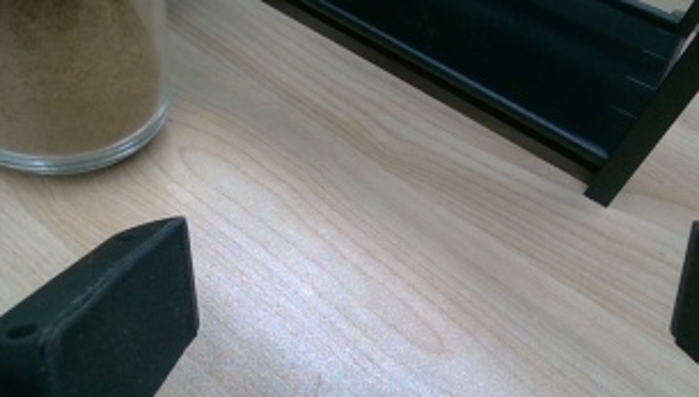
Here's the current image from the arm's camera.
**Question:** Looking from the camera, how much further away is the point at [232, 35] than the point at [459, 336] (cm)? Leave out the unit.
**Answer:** 8.5

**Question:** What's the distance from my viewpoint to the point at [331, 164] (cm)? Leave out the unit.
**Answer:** 17.7

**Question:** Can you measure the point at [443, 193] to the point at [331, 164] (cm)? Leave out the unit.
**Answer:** 4.2

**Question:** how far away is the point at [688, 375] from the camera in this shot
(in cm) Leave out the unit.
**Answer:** 14.3

